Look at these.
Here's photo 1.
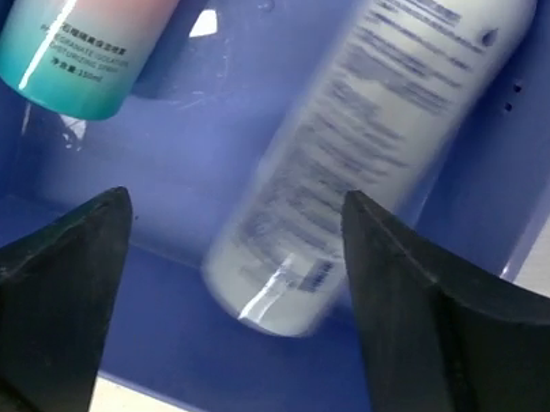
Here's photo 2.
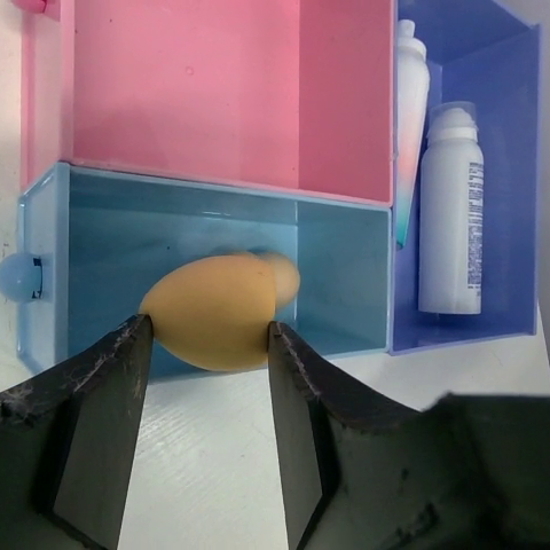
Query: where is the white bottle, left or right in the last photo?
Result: Right
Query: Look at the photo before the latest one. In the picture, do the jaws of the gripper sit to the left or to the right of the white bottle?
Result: Left
